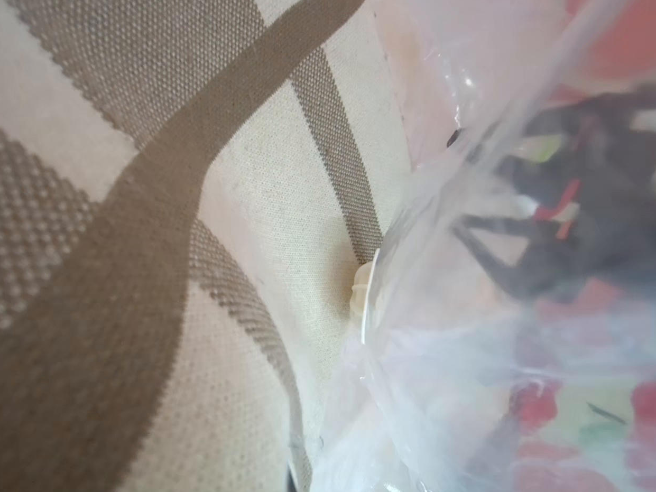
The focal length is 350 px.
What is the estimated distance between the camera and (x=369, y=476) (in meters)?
0.322

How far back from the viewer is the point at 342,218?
0.189 meters

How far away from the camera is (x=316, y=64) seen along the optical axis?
0.170m

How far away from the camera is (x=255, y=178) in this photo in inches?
5.59

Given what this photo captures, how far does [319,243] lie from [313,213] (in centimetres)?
1.4

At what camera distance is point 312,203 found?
0.171 meters

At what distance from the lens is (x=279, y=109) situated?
5.95 inches

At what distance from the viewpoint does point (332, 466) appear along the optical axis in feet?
0.907

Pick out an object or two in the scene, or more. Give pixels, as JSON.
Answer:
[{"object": "scarf", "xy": [24, 277]}, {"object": "small white valve", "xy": [361, 287]}, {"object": "bag", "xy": [463, 387]}]

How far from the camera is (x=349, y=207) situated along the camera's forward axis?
0.634 ft

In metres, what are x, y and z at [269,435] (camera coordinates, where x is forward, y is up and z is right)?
(0.065, -0.034, -0.011)

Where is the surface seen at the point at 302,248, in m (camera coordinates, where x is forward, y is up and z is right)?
(0.167, -0.001, -0.013)
